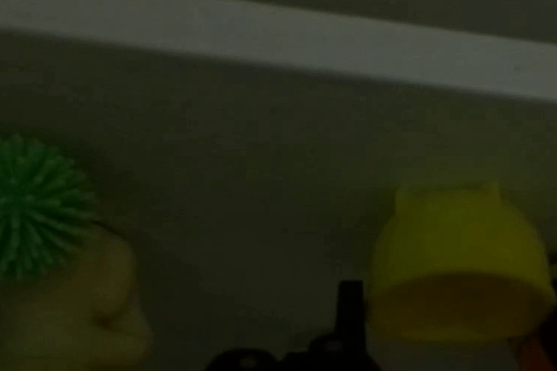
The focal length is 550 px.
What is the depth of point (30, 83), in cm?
13.0
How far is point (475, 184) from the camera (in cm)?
16.1
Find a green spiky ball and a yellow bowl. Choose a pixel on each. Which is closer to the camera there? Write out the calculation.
Green spiky ball: pixel (10, 202), depth: about 13.5 cm
Yellow bowl: pixel (461, 288), depth: about 16.1 cm
Comparison: 13.5 < 16.1
Answer: green spiky ball
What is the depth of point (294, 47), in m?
0.129
